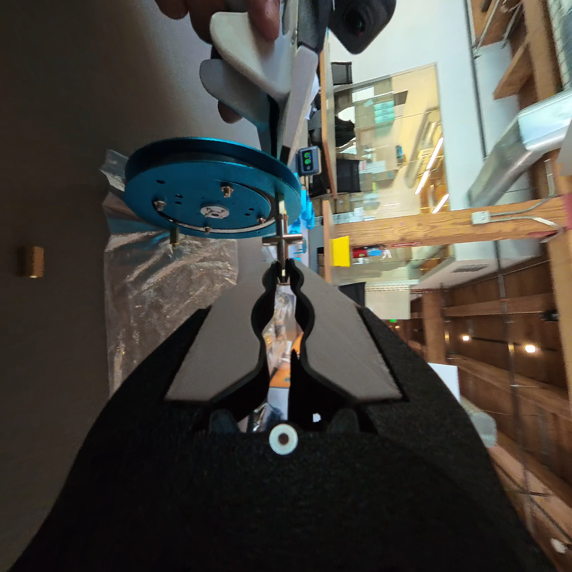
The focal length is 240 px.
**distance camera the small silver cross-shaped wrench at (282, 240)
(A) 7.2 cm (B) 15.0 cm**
B

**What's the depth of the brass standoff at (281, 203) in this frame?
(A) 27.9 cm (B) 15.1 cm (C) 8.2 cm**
B

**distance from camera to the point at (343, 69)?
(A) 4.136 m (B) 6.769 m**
A

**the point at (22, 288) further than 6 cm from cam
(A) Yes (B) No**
A

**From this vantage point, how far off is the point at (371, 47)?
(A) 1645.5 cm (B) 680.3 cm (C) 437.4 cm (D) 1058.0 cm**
C

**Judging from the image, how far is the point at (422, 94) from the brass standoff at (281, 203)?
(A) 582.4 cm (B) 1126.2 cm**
A

